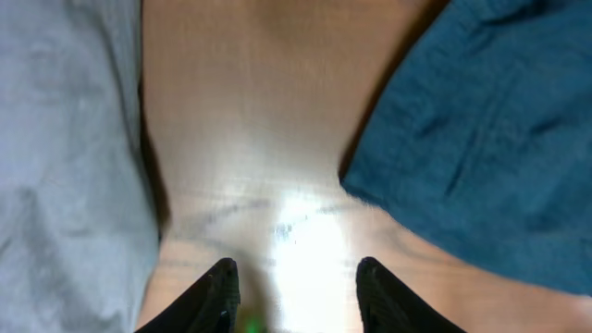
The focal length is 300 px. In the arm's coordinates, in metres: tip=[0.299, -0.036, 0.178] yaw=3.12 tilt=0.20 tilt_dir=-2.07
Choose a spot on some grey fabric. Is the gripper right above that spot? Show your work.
Grey fabric: at (79, 239)
Where the gripper would land: (279, 145)
Offset right in the picture ≈ -0.172 m
Offset up in the picture ≈ -0.073 m
Picture right, in the arm's axes = (cos(yaw), sin(yaw)) = (cos(3.12), sin(3.12)) = (-1.000, 0.022)
Picture up, in the arm's axes = (-sin(yaw), cos(yaw)) = (-0.022, -1.000)
Move = offset right · picture right + offset up · picture up = -0.172 · (-1.000, 0.022) + (-0.073) · (-0.022, -1.000) = (0.174, 0.069) m
Goal = tip + move = (0.299, -0.036) + (0.174, 0.069) = (0.473, 0.033) m
Length of the move = √(0.174² + 0.069²) = 0.187 m
Lined up (within 0.02 m)? 0.187 ≥ 0.02, so no
